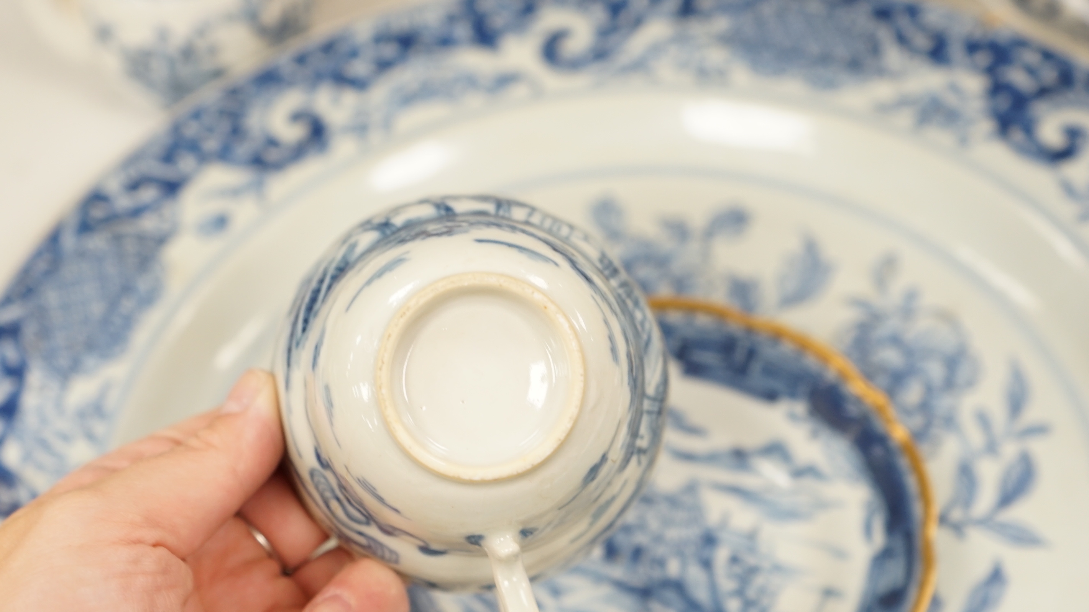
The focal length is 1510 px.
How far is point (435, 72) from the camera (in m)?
0.45
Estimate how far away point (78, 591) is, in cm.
30.6
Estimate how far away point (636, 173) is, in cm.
43.6
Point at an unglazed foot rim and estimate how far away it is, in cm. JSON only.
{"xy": [395, 395], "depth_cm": 28.9}
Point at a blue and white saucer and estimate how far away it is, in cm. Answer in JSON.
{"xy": [713, 573], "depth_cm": 37.1}
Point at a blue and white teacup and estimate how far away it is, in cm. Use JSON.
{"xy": [470, 400], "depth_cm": 29.1}
